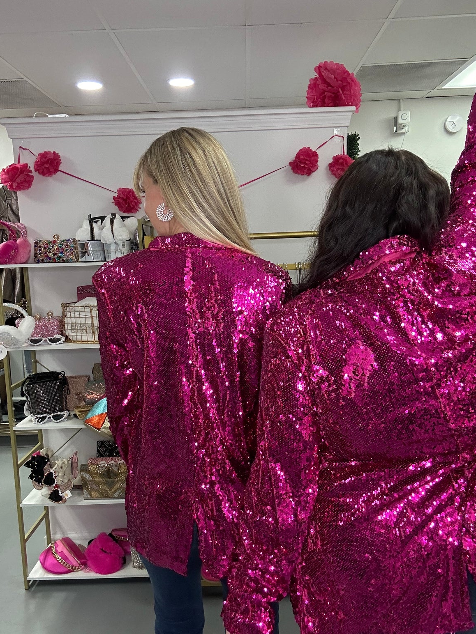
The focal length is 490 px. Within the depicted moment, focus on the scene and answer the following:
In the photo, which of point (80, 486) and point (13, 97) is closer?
point (80, 486)

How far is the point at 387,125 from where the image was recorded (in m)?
4.08

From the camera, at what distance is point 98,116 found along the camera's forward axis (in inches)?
93.1

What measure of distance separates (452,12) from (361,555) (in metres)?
2.74

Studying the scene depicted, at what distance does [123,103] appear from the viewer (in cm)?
368

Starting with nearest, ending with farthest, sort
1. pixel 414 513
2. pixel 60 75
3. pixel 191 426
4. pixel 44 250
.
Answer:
pixel 414 513 < pixel 191 426 < pixel 44 250 < pixel 60 75

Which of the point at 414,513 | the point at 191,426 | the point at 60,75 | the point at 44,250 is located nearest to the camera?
the point at 414,513

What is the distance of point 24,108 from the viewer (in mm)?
3837

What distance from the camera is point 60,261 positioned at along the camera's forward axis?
92.2 inches

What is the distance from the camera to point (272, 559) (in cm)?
79

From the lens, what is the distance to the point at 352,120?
4.12m

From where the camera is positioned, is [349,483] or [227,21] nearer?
[349,483]

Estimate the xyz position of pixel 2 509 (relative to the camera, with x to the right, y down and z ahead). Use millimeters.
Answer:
(-1512, 1239, 3163)

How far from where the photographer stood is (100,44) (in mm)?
2721

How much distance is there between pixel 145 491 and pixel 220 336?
437mm

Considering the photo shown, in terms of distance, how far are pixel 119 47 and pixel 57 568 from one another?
2.72 meters

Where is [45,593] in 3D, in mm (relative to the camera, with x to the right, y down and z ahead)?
(-918, 1320, 2330)

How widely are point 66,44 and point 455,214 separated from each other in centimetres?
262

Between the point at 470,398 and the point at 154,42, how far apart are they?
8.71ft

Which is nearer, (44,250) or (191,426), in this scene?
(191,426)

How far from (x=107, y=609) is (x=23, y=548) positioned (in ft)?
1.61

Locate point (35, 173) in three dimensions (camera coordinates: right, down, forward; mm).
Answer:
(-992, -701, 2445)

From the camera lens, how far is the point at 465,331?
0.73 m
